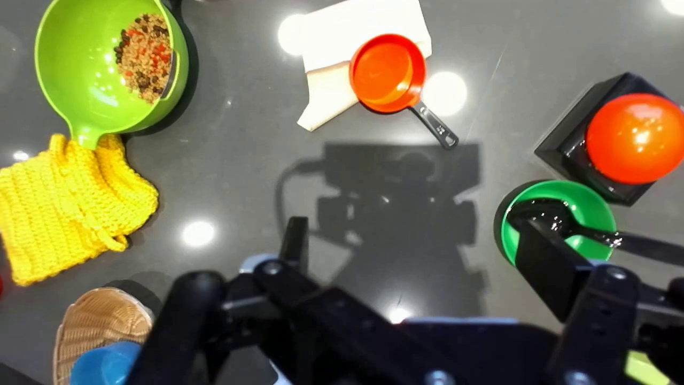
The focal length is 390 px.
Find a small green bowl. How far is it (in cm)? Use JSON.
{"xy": [596, 206], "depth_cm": 46.1}
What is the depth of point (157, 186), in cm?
57.4
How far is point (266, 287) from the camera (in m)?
0.107
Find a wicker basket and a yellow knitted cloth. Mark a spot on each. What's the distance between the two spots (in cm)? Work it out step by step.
Wicker basket: at (107, 315), depth ~ 57.0 cm
Yellow knitted cloth: at (79, 203), depth ~ 54.4 cm
Difference in the image plane ~ 16.5 cm
Depth difference = 57.0 - 54.4 = 2.6 cm
Distance = sqrt(difference in the image plane**2 + depth difference**2) = sqrt(16.5**2 + 2.6**2) = 16.7 cm
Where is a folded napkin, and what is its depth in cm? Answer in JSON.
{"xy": [329, 96], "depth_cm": 52.5}
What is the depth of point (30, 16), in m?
0.596
